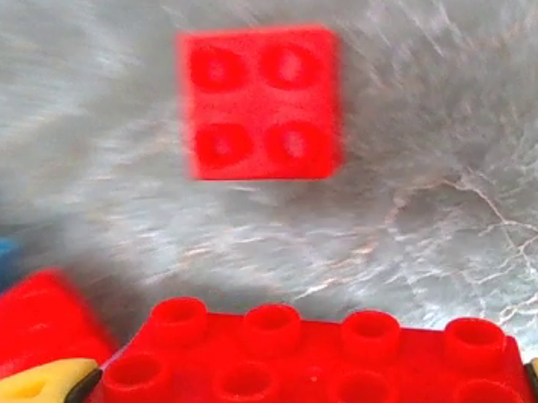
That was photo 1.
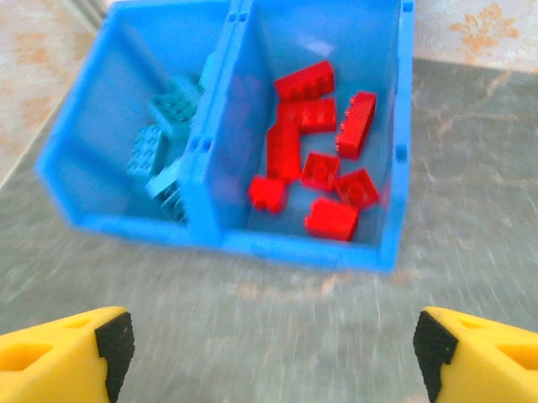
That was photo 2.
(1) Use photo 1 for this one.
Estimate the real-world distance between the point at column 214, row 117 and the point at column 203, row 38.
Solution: about 17 mm
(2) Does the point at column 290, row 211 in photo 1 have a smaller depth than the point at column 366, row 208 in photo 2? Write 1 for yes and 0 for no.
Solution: 1
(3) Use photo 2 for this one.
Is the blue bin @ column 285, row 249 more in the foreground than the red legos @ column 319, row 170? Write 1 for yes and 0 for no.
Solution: 1
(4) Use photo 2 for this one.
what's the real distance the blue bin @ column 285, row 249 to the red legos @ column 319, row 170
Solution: about 94 mm
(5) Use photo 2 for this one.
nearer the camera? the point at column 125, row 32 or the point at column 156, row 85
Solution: the point at column 125, row 32
